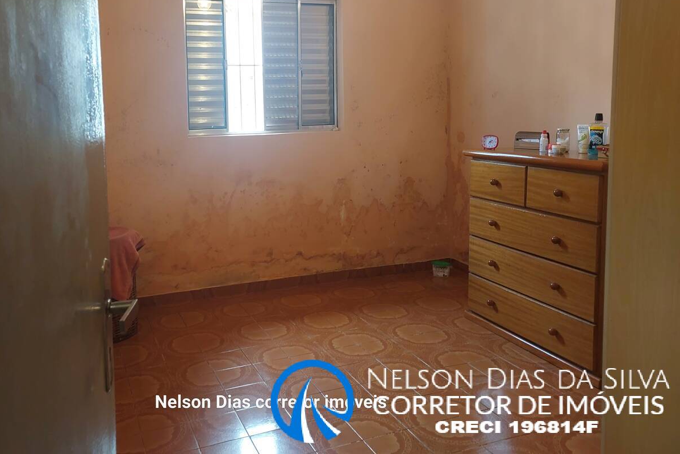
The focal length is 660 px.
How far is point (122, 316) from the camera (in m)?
1.027
